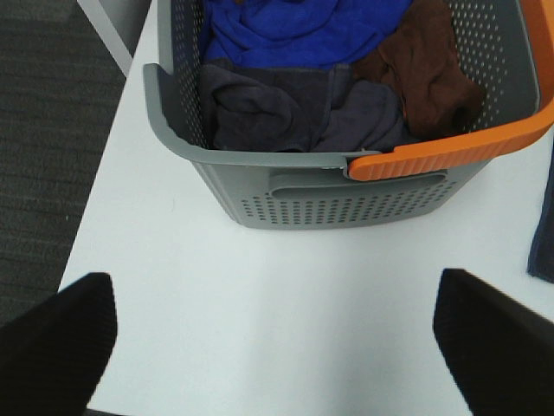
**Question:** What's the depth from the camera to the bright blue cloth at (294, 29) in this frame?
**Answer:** 46.4 cm

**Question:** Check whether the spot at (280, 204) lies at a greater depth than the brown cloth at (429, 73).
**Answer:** no

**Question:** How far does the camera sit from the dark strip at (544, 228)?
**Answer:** 41.3 cm

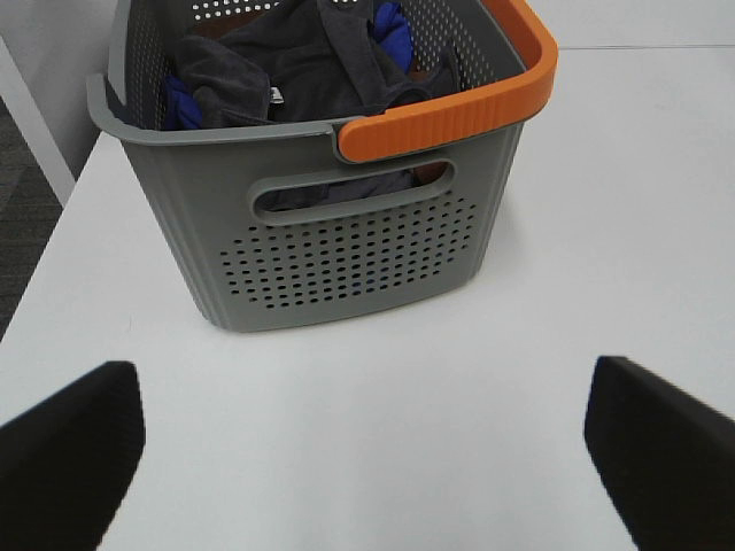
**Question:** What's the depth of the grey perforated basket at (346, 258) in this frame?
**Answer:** 37.0 cm

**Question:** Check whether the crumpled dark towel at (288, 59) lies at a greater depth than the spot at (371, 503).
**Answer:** yes

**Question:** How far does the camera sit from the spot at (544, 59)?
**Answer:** 31.5 cm

